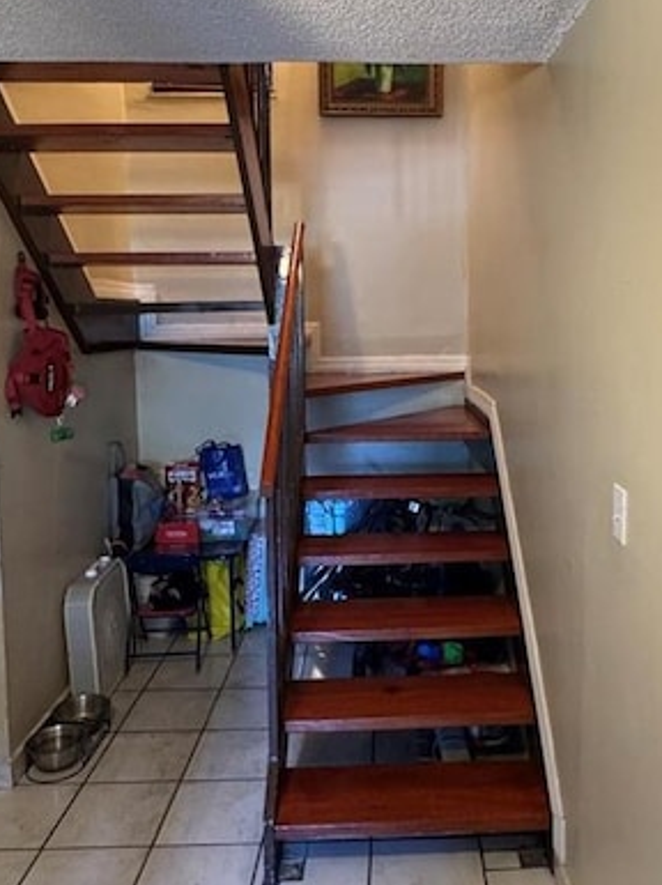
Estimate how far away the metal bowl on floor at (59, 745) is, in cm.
277.0
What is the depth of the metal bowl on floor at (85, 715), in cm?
300.0
